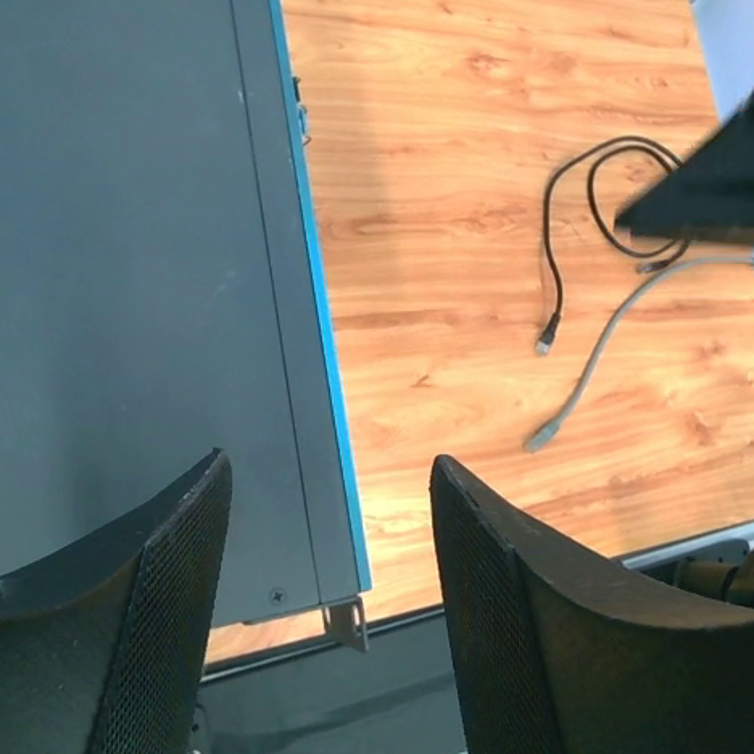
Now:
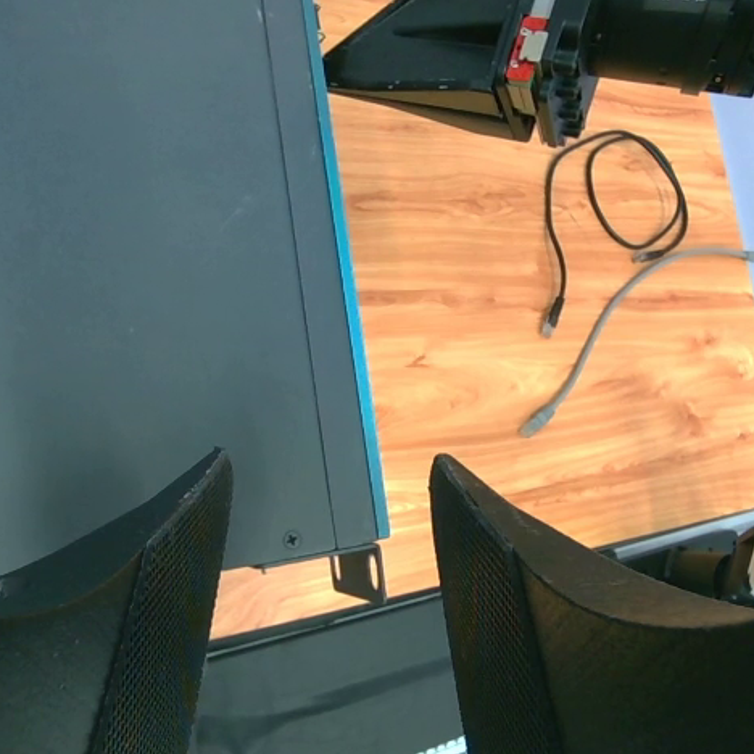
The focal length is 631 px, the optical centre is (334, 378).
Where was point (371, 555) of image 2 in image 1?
[354, 606]
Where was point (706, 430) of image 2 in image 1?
[715, 440]
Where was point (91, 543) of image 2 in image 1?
on the gripper
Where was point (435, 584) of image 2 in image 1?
[439, 598]
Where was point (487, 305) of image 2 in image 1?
[490, 322]
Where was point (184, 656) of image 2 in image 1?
on the gripper
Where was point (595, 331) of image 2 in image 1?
[599, 344]
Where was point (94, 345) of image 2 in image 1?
[90, 423]
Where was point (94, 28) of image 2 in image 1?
[85, 122]
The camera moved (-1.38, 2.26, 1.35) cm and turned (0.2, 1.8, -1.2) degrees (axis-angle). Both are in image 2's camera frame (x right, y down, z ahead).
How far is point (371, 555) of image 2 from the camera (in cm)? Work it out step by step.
In image 1: (354, 606)
Lens distortion: small
Corrected for the turn = (354, 606) rotated by (-0.2, -1.8, 1.2) degrees = (329, 609)
Shift in y = 609 - 555 = 54 px
Pixels from centre = 609 - 378 = 231 px
Depth = (focal length * move down - pixels from centre * move ahead) / shift = (631 * 2.26 - 231 * 1.35) / 54 = (1426.06 - 311.85) / 54 = 1114.21 / 54 = 20.6 cm
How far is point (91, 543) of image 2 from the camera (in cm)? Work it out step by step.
In image 1: it moves with the camera, so can't triangulate
Estimated depth ≈ 9.0 cm
